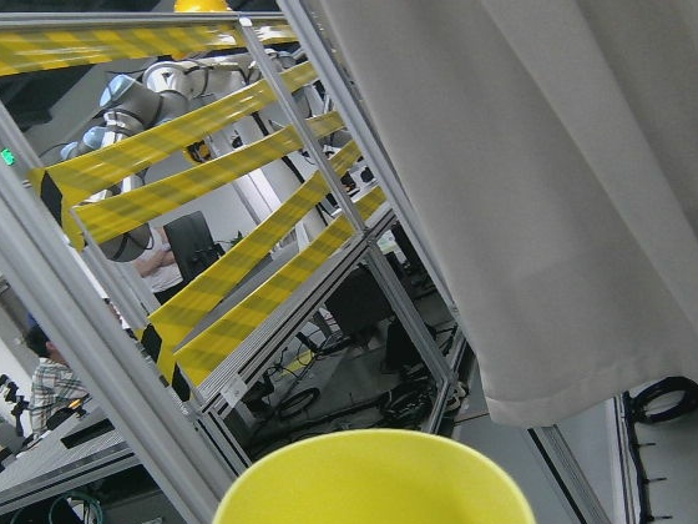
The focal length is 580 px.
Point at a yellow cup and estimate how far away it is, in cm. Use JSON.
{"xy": [352, 514], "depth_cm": 17.7}
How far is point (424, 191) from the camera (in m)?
0.845
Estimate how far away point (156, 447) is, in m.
0.379
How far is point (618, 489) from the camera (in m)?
1.376
